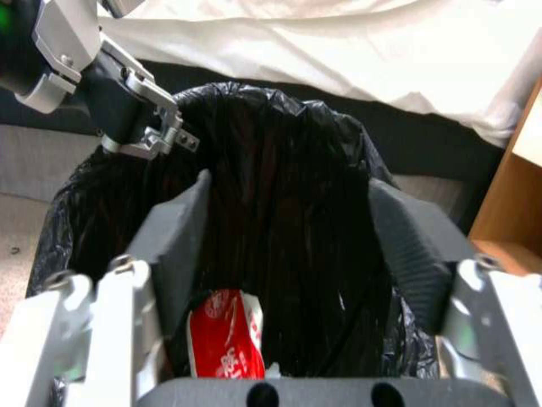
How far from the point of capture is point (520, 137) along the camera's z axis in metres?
0.67

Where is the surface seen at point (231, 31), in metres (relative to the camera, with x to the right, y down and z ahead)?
(-0.067, -0.229, 0.475)

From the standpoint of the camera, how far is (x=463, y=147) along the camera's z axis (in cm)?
72.5

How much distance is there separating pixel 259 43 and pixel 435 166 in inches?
21.48

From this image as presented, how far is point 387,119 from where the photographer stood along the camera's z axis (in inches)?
25.31

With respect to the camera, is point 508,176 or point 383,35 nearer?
point 383,35

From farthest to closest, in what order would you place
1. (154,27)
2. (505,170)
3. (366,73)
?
(505,170), (366,73), (154,27)

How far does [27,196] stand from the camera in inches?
25.77

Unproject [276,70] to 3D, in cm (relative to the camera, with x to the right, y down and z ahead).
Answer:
(1.2, -19.5, 52.5)

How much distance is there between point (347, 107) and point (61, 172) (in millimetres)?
645

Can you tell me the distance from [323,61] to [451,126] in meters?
0.40

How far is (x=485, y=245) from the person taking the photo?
0.78 meters

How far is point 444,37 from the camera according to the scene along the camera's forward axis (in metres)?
0.57

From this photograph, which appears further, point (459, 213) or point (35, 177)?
point (459, 213)

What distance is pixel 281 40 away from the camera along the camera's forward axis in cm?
50.0

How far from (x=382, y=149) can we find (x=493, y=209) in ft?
1.24

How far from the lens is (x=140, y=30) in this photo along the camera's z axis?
17.35 inches

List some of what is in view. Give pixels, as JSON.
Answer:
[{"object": "bin", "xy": [305, 237]}]
